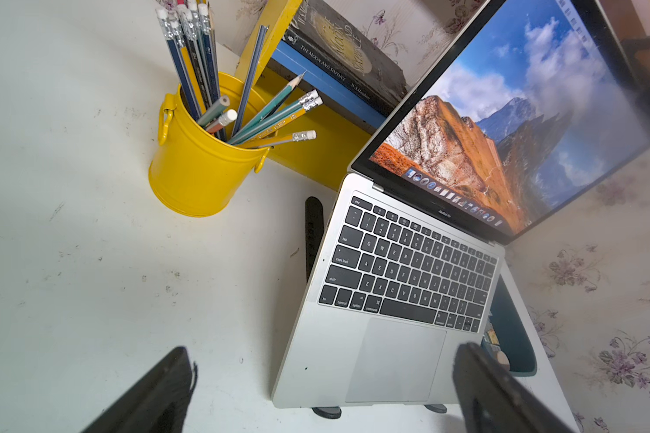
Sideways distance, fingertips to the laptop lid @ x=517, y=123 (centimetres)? Right 17.7 centimetres
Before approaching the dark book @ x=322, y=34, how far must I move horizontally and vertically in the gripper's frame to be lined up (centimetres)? Left 0.7 centimetres, up 8.7 centimetres
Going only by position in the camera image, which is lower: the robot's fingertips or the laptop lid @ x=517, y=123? The robot's fingertips
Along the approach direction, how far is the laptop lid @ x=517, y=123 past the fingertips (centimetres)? 20.9 centimetres
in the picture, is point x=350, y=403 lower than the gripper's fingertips Yes
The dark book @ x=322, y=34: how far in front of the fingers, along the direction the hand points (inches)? 14.3 inches
